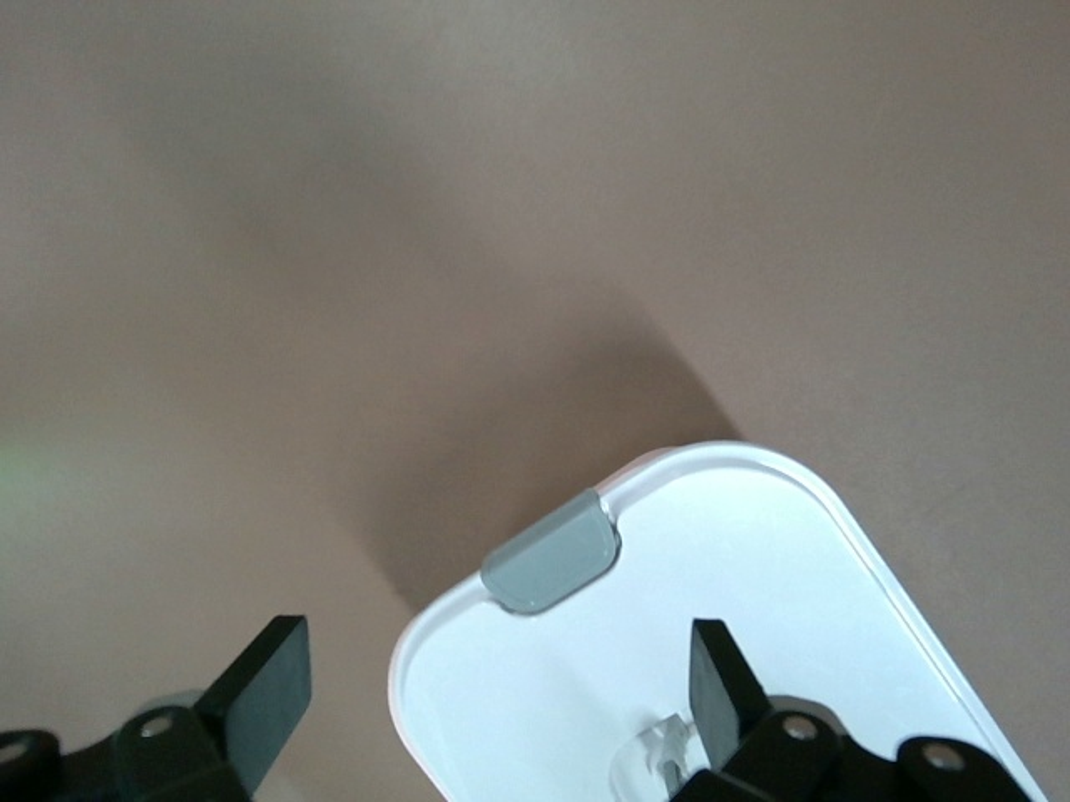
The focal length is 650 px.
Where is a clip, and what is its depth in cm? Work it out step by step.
Location: (552, 552)
Endpoints: (494, 597), (610, 522)
Apparent size = √((610 - 494)² + (597 - 522)²) = 138 px
True size ≈ 6.3 cm
Depth = focal length · true size / apparent size = 650 · 6.3 / 138 = 29.7 cm
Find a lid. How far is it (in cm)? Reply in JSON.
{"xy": [754, 570], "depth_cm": 28.2}
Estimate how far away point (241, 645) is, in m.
0.499
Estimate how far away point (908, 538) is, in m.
0.414
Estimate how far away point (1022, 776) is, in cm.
31.0
